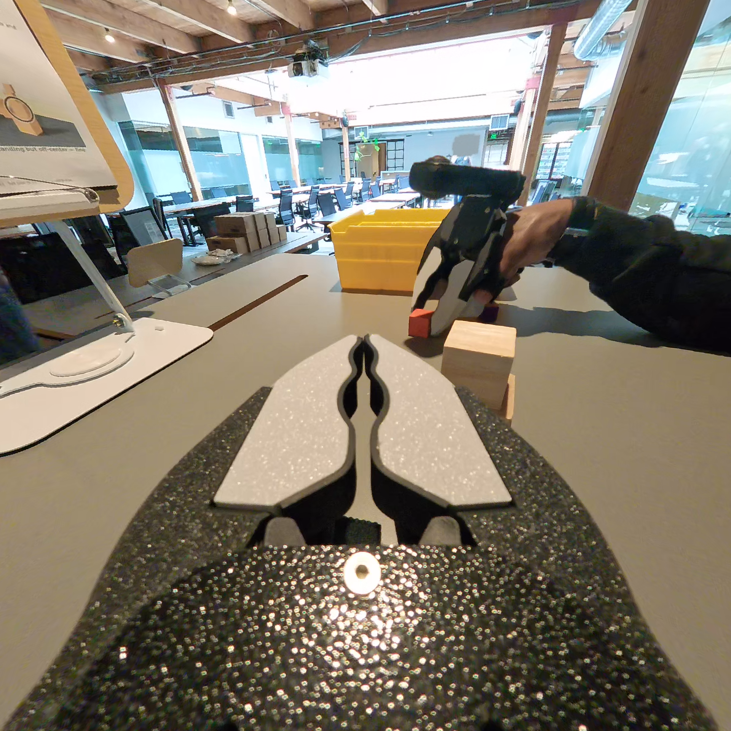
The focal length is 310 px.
Measured from the camera, the spot at pixel <327, 31> is 474.2 cm away.
Seen from the camera, the spot at pixel <710, 663> lies at a depth of 12.8 cm.
The distance from the camera to the spot at pixel <133, 440> is 24.5 cm.
